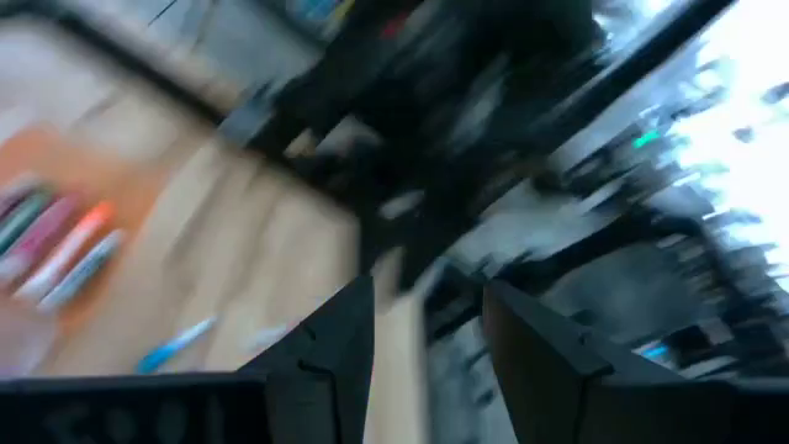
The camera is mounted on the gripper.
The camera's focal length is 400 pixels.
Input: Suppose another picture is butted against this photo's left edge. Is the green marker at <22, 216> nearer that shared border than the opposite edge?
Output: Yes.
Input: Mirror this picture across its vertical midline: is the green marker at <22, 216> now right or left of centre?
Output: Right.
